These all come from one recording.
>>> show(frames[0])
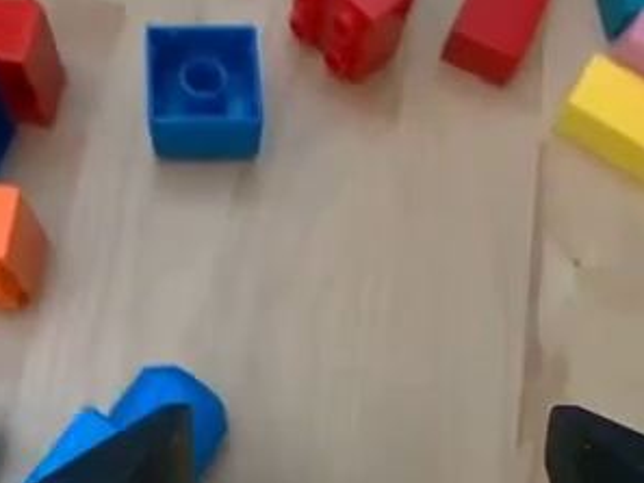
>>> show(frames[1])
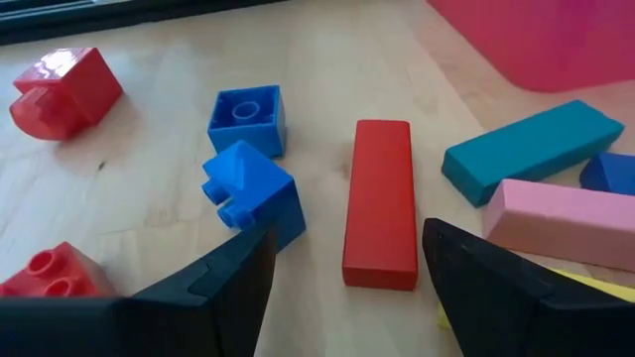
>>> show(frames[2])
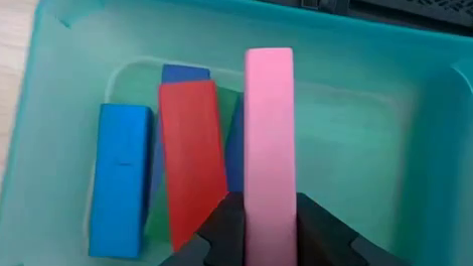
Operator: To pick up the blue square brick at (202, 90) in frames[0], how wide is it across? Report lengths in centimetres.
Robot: Probably around 3.2 centimetres.
